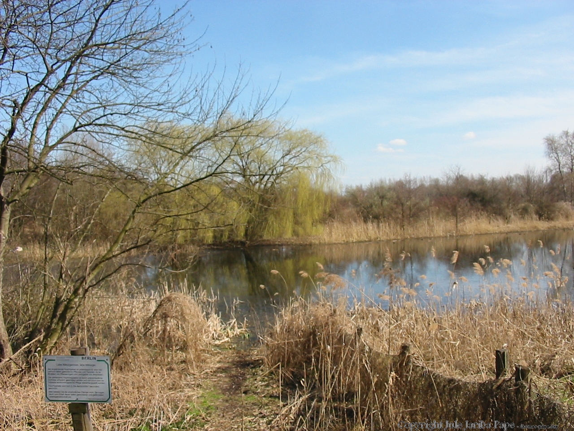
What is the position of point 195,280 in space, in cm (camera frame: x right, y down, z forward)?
(-270, 192, 1498)

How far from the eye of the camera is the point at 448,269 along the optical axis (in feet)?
46.4

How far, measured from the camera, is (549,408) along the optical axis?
296 centimetres

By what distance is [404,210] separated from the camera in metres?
27.6

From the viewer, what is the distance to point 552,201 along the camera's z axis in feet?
101

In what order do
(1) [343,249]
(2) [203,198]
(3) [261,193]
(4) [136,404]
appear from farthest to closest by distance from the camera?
(1) [343,249], (2) [203,198], (3) [261,193], (4) [136,404]

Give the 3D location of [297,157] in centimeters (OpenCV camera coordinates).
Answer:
(52, -272, 2397)

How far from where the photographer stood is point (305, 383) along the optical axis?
5.15 m

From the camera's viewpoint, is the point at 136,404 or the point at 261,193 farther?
the point at 261,193

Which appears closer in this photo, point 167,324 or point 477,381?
point 477,381

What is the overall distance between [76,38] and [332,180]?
20608 millimetres

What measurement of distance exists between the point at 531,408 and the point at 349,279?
9.63 m

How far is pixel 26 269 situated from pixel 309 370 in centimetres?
427

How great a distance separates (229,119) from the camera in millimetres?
6633

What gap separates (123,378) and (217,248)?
19433mm

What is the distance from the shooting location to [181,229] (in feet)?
18.4

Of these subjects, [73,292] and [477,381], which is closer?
[477,381]

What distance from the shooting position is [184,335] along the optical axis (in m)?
6.46

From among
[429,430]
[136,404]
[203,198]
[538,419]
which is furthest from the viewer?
[203,198]

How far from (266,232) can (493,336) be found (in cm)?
1906

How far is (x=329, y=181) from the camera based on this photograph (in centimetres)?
2505

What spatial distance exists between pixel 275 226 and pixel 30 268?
17.2 m

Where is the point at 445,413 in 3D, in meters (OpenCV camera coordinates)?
(1.09, 1.36, 3.50)
